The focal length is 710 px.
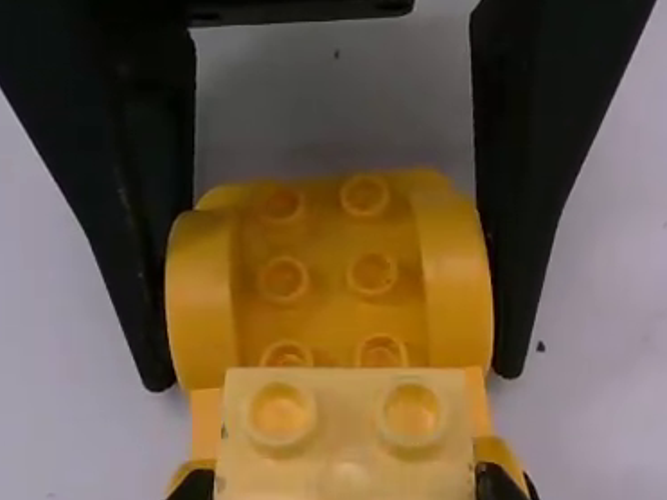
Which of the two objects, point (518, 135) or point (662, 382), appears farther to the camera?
point (662, 382)

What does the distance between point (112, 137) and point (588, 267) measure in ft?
0.334

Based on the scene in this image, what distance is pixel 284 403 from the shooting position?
9.4cm

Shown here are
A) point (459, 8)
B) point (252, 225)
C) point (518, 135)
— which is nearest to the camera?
point (518, 135)

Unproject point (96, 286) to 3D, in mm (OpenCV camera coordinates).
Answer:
(-52, 8, 156)

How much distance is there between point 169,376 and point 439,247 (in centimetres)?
5.9

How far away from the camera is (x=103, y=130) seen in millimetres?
110

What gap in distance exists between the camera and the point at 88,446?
140 millimetres

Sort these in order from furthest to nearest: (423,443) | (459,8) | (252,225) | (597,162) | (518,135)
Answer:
1. (459,8)
2. (597,162)
3. (252,225)
4. (518,135)
5. (423,443)

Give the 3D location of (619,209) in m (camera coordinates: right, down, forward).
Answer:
(0.065, -0.009, 0.159)

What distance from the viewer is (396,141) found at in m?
0.170

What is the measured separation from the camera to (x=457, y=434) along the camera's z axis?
9.0cm

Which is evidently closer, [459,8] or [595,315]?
[595,315]

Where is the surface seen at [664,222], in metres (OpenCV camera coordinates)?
(0.074, -0.006, 0.157)

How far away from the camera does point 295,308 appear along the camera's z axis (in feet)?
0.410

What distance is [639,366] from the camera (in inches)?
5.60

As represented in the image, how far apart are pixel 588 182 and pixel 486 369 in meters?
0.063

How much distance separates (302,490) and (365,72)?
0.120 meters

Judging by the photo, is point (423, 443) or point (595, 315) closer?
point (423, 443)

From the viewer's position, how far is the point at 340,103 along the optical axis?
0.176 meters

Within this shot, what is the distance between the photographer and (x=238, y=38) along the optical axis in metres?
0.187

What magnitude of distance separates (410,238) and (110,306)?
0.225 ft
